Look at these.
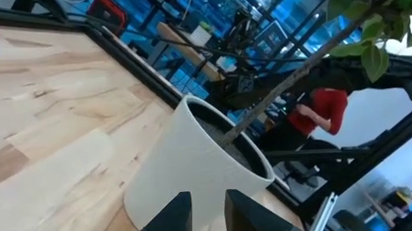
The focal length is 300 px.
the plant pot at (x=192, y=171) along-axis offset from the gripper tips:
16 cm.
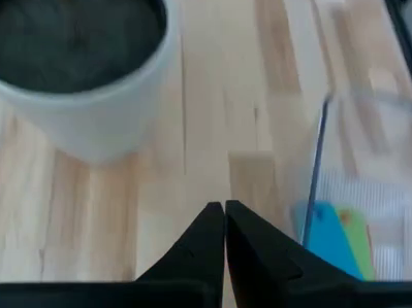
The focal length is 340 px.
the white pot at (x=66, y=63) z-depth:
21 cm.
